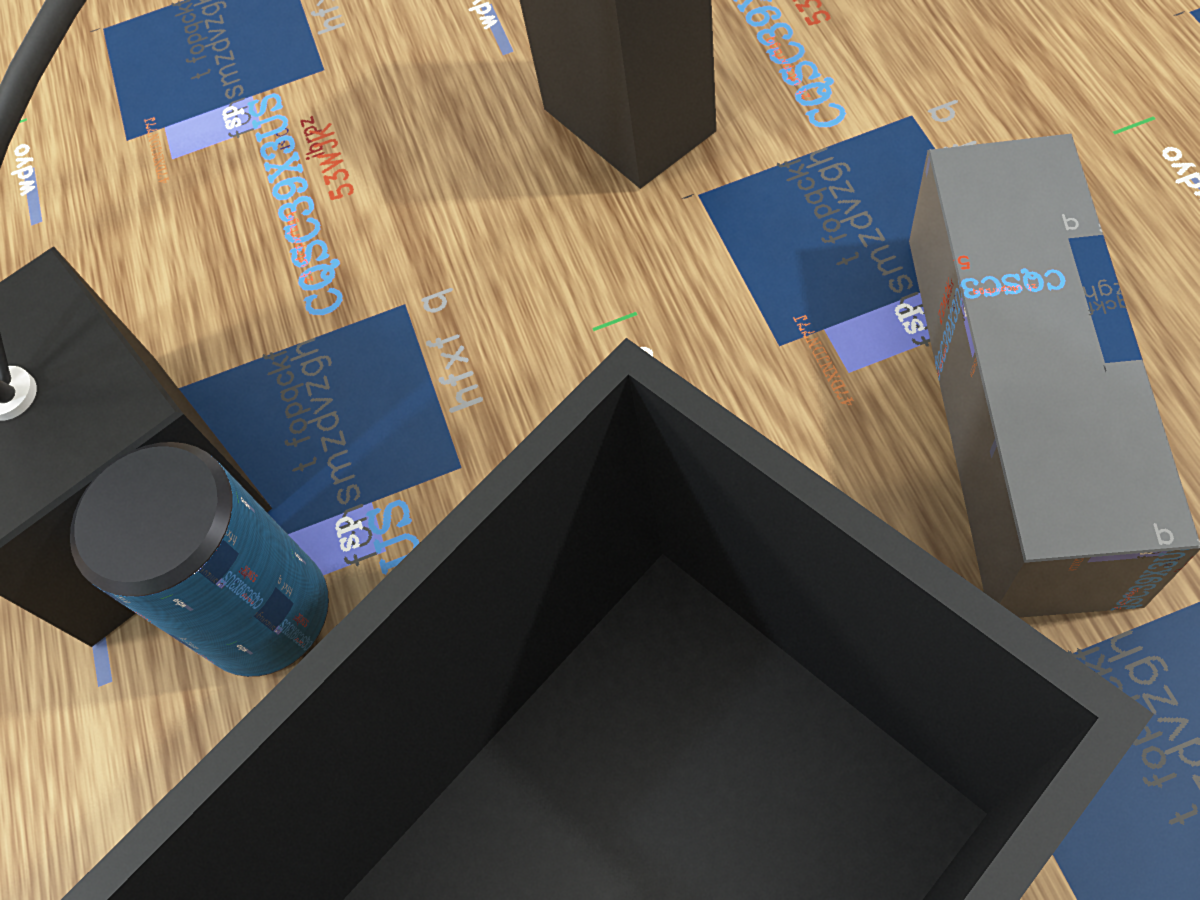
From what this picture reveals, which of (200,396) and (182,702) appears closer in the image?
(182,702)

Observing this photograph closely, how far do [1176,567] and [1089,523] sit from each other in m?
0.044

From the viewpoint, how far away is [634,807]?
47.8cm

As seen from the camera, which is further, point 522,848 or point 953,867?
point 522,848

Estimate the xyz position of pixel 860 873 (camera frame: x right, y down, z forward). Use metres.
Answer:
(0.107, 0.173, 0.456)

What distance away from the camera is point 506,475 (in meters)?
0.370

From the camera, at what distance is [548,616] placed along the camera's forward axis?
462 millimetres

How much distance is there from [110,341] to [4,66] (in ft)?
1.221

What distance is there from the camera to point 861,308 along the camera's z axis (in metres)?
0.581

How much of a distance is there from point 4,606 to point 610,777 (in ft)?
1.055

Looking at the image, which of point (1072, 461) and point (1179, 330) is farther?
point (1179, 330)

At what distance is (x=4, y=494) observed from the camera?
0.468 meters

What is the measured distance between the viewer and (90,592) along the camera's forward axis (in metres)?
0.516

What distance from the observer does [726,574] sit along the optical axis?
0.477 m

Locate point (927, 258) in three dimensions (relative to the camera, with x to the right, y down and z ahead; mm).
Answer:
(163, -96, 555)

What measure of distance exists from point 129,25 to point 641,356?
1.825 feet

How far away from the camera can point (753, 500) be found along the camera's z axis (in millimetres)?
385
